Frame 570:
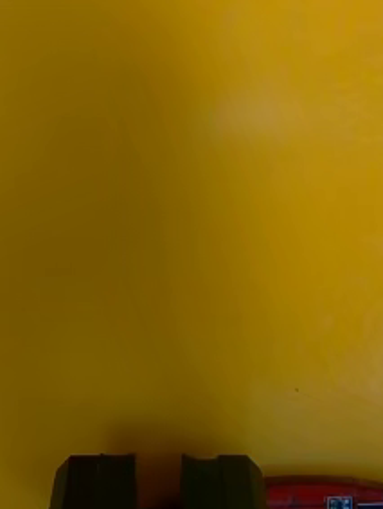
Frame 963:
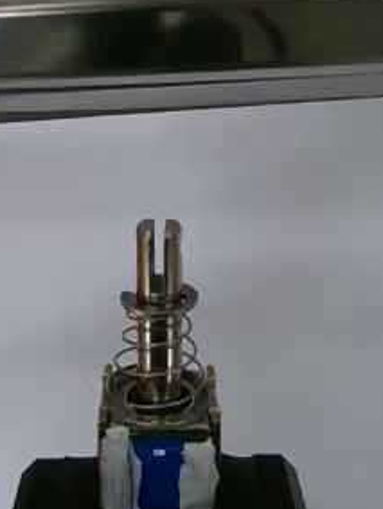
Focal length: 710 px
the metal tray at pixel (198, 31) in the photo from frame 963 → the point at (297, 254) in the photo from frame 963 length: 6 cm.
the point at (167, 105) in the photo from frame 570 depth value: 8 cm.
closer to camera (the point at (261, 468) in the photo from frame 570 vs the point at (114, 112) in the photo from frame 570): The point at (114, 112) in the photo from frame 570.
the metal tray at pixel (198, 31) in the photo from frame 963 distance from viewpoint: 10 cm.
